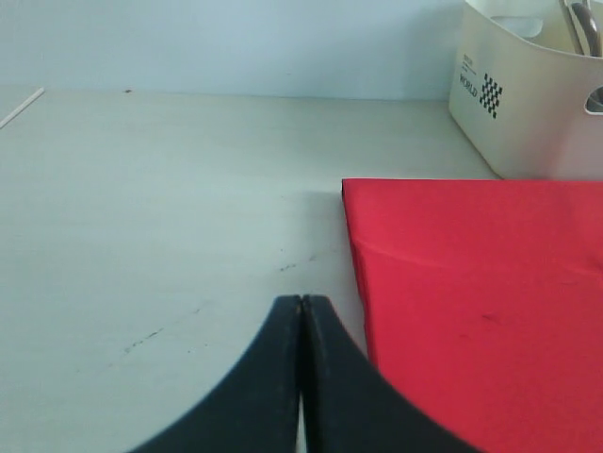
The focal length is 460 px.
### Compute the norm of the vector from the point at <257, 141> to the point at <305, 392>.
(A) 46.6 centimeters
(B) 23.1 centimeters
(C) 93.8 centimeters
A

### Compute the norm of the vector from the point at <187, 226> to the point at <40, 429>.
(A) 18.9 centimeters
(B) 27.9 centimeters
A

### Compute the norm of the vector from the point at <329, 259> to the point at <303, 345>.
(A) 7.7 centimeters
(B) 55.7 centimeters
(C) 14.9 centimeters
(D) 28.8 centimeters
D

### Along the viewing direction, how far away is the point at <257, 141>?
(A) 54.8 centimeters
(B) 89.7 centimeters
A

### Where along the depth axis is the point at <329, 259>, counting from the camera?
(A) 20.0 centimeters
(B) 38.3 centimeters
B

